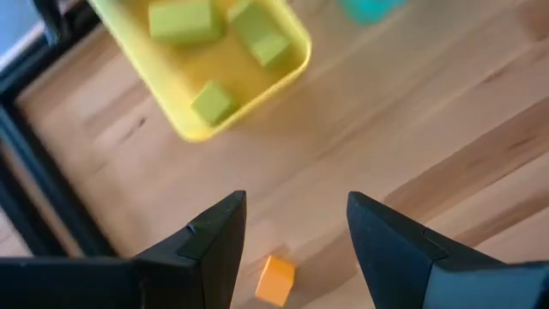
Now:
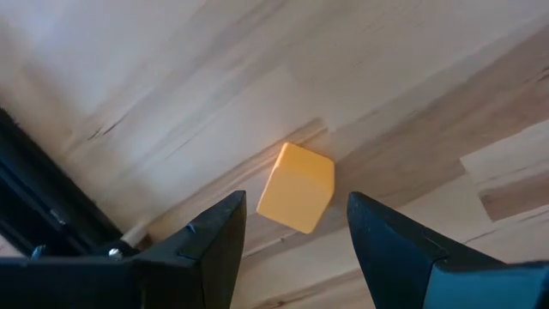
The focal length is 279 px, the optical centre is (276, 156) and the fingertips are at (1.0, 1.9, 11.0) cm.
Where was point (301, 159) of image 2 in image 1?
[277, 265]
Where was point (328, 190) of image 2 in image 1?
[291, 282]
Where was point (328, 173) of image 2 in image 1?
[291, 273]
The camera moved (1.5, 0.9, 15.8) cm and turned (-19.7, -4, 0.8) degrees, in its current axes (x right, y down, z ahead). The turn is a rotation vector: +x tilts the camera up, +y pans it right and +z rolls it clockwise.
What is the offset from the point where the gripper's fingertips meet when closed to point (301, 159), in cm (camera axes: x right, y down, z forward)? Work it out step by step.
In image 1: (277, 265)
Lens distortion: small
Corrected for the turn = (277, 265) rotated by (19.7, 4, -0.8) degrees = (297, 164)
Disparity in y = 164 - 159 = 5 px, too small to triangulate
Estimated depth ≈ 13.4 cm
Right of the camera = (x - centre x) × depth / focal length = (301 - 276) × 13.4 / 279 = 1.2 cm
Down from the camera = (y - centre y) × depth / focal length = (159 - 156) × 13.4 / 279 = 0.1 cm
From the fingertips = (right, down, depth) - fingertips = (1.2, 0.1, 13.4) - (1.0, 1.9, 11.0) = (0.2, -1.8, 2.4) cm
Between the fingers? no
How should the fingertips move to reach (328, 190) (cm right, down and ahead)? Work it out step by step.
In image 1: (291, 282)
Lens distortion: small, but the point shifts too little to triangulate reliably
Estimated depth ≈ 12.3 cm
Right of the camera = (x - centre x) × depth / focal length = (328 - 276) × 12.3 / 279 = 2.3 cm
Down from the camera = (y - centre y) × depth / focal length = (190 - 156) × 12.3 / 279 = 1.5 cm
From the fingertips = (right, down, depth) - fingertips = (2.3, 1.5, 12.3) - (1.0, 1.9, 11.0) = (1.3, -0.4, 1.3) cm
Between the fingers? maybe
